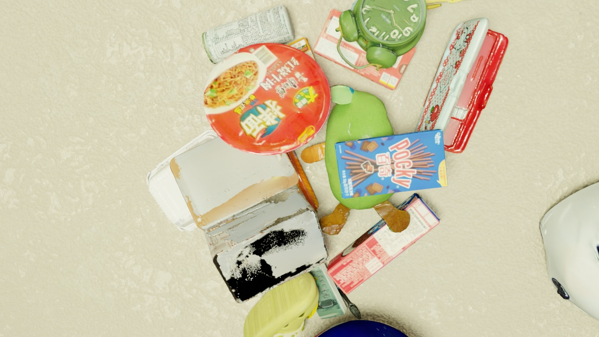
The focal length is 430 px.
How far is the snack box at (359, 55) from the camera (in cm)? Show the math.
Opposite edges: (321, 29), (406, 69)
Real size ≈ 15.5 cm
Size in pixels = sqrt((406 - 321)^2 + (69 - 29)^2) = 94 px
Depth = focal length * real size / size in pixels = 430 * 15.5 / 94 = 70.9 cm
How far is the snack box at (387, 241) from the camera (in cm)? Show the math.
Opposite edges: (334, 281), (428, 207)
Real size ≈ 20.8 cm
Size in pixels = sqrt((428 - 334)^2 + (281 - 207)^2) = 120 px
Depth = focal length * real size / size in pixels = 430 * 20.8 / 120 = 74.5 cm
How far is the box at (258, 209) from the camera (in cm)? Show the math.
Opposite edges: (218, 137), (285, 281)
Real size ≈ 25.7 cm
Size in pixels = sqrt((285 - 218)^2 + (281 - 137)^2) = 159 px
Depth = focal length * real size / size in pixels = 430 * 25.7 / 159 = 69.5 cm
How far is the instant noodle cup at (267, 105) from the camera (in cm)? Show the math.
Opposite edges: (203, 98), (331, 98)
Real size ≈ 20.0 cm
Size in pixels = 331 - 203 = 128 px
Depth = focal length * real size / size in pixels = 430 * 20.0 / 128 = 67.2 cm
